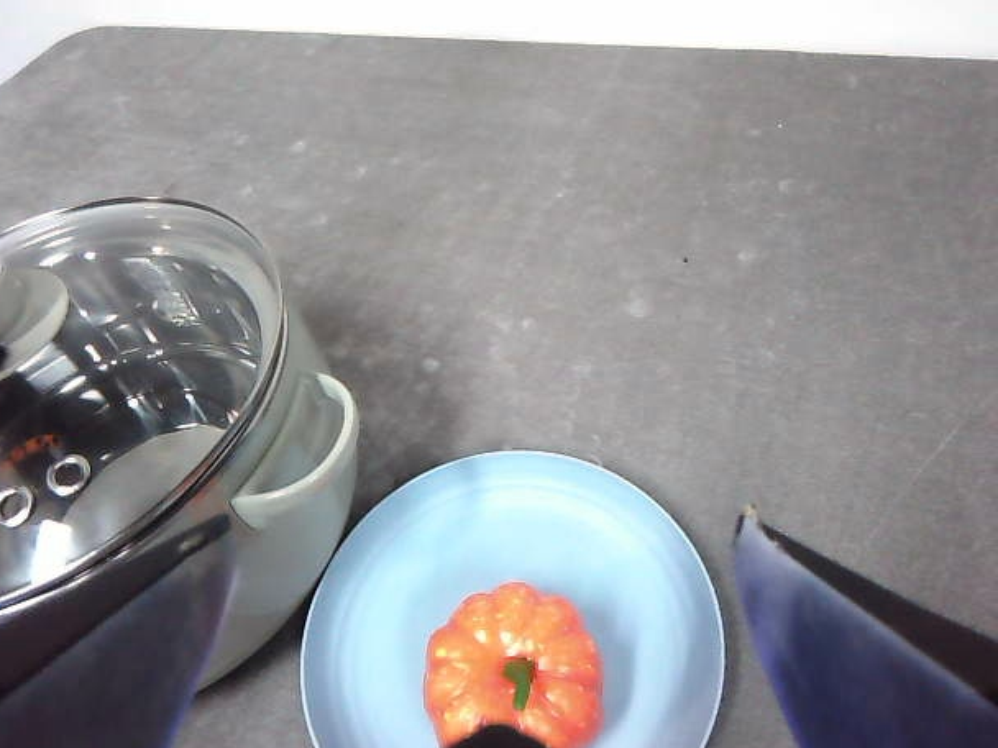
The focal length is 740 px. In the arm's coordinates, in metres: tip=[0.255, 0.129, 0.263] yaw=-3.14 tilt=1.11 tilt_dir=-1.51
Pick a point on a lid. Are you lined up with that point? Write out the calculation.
Lid: at (132, 310)
Going straight down, the gripper lands: below the picture
Gap right in the picture ≈ -0.216 m
Gap up in the picture ≈ 0.242 m
Picture right, in the arm's axes = (cos(yaw), sin(yaw)) = (cos(-3.14), sin(-3.14)) = (-1.000, -0.002)
Picture up, in the arm's axes = (-sin(yaw), cos(yaw)) = (0.002, -1.000)
Move = gap right * picture right + gap up * picture up = -0.216 * (-1.000, -0.002) + 0.242 * (0.002, -1.000) = (0.216, -0.242) m
New position = tip + move = (0.255, 0.129) + (0.216, -0.242) = (0.471, -0.113) m
Length of the move = sqrt(0.216^2 + (-0.242)^2) = 0.324 m
Lined up (within 0.02 m)? 0.324 >= 0.02, so no
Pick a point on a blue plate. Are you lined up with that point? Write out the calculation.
Blue plate: at (547, 520)
Going straight down, the gripper lands: below the picture
Gap right in the picture ≈ 0.010 m
Gap up in the picture ≈ 0.149 m
Picture right, in the arm's axes = (cos(yaw), sin(yaw)) = (cos(-3.14), sin(-3.14)) = (-1.000, -0.002)
Picture up, in the arm's axes = (-sin(yaw), cos(yaw)) = (0.002, -1.000)
Move = gap right * picture right + gap up * picture up = 0.010 * (-1.000, -0.002) + 0.149 * (0.002, -1.000) = (-0.010, -0.149) m
New position = tip + move = (0.255, 0.129) + (-0.010, -0.149) = (0.245, -0.020) m
Length of the move = sqrt((-0.010)^2 + (-0.149)^2) = 0.149 m
Lined up (within 0.02 m)? 0.149 >= 0.02, so no
